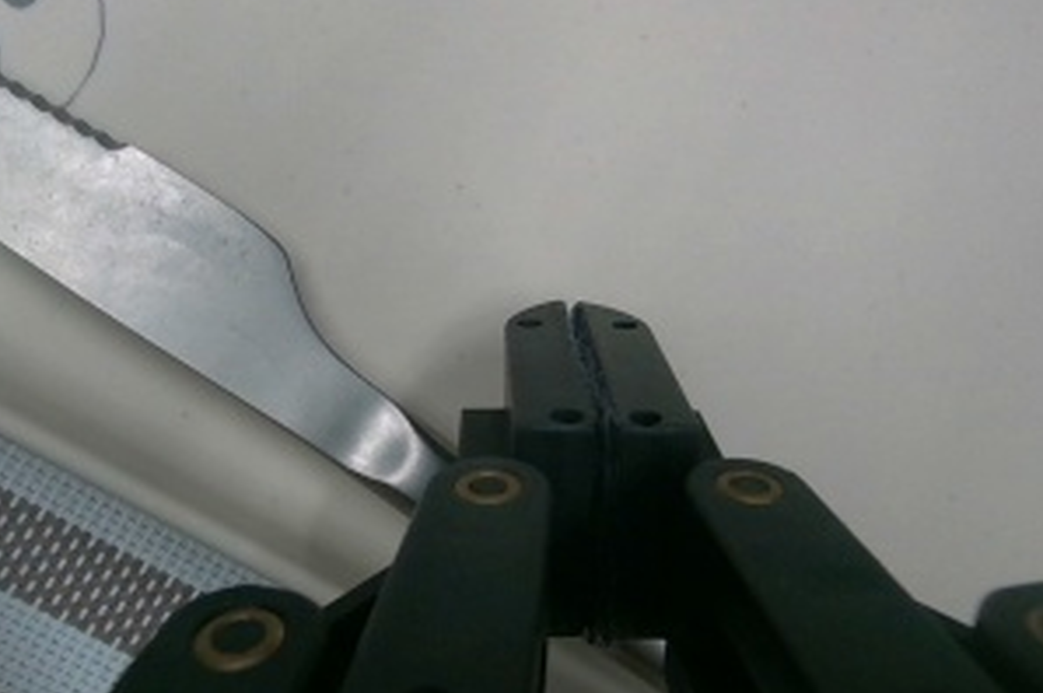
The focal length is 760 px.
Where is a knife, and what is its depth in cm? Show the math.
Pixel: (180, 260)
Edges: (67, 284), (151, 158)
Size in pixels = sqrt((151 - 67)^2 + (284 - 158)^2) = 151 px
Actual size: about 2.0 cm
Depth = focal length * actual size / size in pixels = 760 * 2.0 / 151 = 10.1 cm
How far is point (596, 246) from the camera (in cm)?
11.5
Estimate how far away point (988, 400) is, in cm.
12.6
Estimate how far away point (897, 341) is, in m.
0.123
